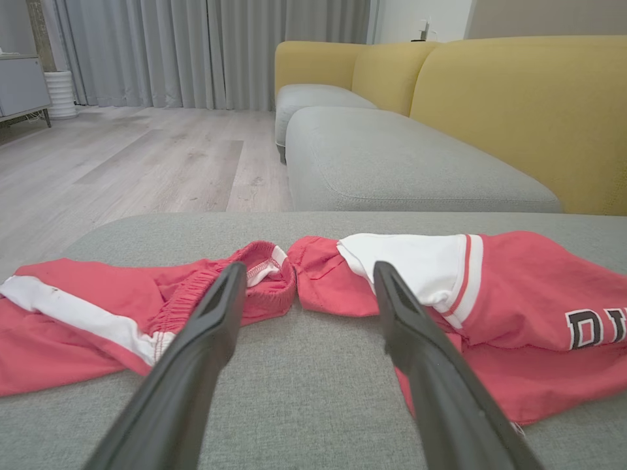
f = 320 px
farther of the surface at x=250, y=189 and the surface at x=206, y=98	surface at x=206, y=98
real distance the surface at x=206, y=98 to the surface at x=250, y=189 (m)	2.44
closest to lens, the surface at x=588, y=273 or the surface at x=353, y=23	surface at x=588, y=273
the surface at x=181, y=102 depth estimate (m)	3.41
